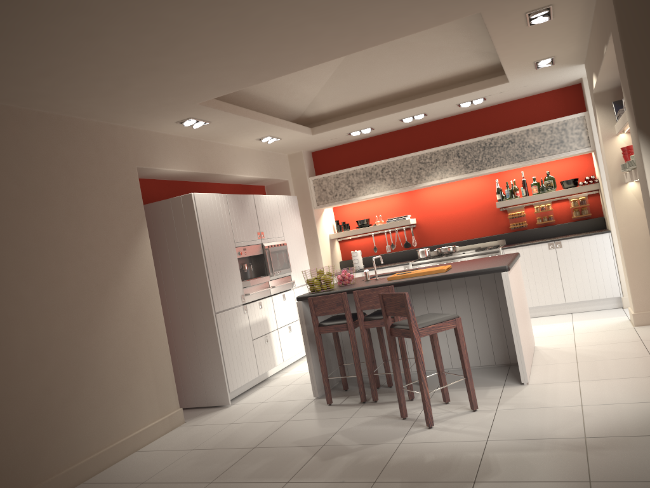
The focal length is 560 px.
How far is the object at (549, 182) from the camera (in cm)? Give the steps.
Edge pixels: (547, 170), (550, 191)
Physical size ≈ 30.6 cm
Apparent size = √((550 - 547)² + (191 - 170)²) = 21 px
Distance = focal length × physical size / apparent size = 560 × 30.6 / 21 = 816.0 cm
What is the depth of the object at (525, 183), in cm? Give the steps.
Edge pixels: (521, 171), (526, 196)
Physical size ≈ 37.3 cm
Apparent size = √((526 - 521)² + (196 - 171)²) = 25 px
Distance = focal length × physical size / apparent size = 560 × 37.3 / 25 = 835.5 cm
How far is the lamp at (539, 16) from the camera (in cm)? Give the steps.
Edge pixels: (526, 20), (552, 12)
Physical size ≈ 22.3 cm
Apparent size = √((552 - 526)² + (20 - 12)²) = 27 px
Distance = focal length × physical size / apparent size = 560 × 22.3 / 27 = 462.5 cm
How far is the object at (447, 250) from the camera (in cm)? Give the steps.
Edge pixels: (433, 250), (457, 248)
Physical size ≈ 35.3 cm
Apparent size = √((457 - 433)² + (250 - 248)²) = 24 px
Distance = focal length × physical size / apparent size = 560 × 35.3 / 24 = 823.7 cm
